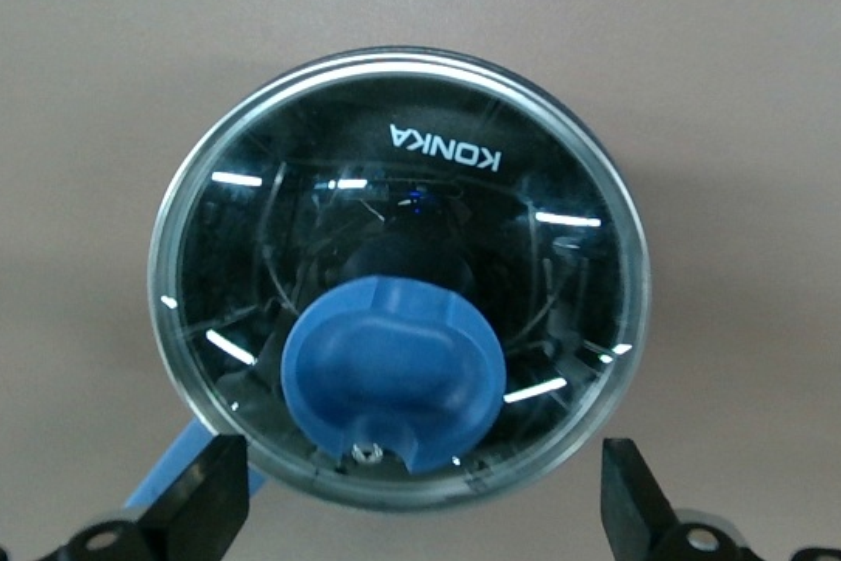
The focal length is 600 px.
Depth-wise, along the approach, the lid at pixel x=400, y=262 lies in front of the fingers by 0.041 metres.
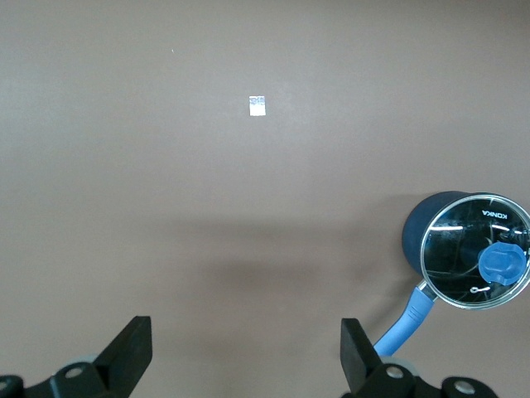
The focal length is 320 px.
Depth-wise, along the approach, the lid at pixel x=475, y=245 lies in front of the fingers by 0.301 metres.
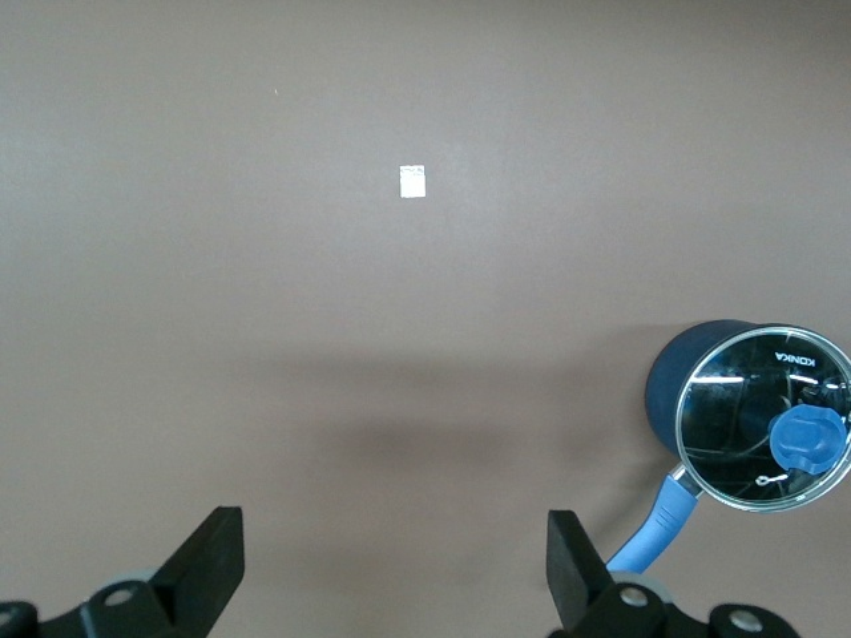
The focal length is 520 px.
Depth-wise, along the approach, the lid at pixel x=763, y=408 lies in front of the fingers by 0.298 metres.
